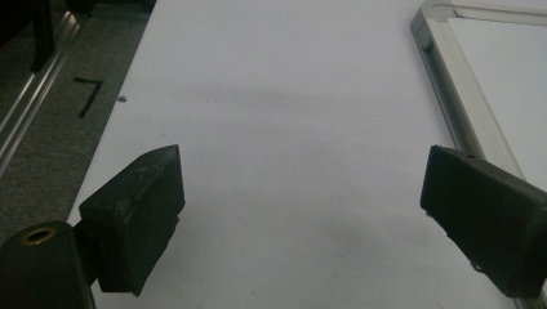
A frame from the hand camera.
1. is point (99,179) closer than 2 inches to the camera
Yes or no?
no
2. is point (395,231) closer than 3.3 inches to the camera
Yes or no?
no
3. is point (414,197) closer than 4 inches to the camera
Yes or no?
no
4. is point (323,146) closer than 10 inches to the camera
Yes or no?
yes
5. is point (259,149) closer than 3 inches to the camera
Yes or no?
no
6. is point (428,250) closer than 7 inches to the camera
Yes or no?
yes
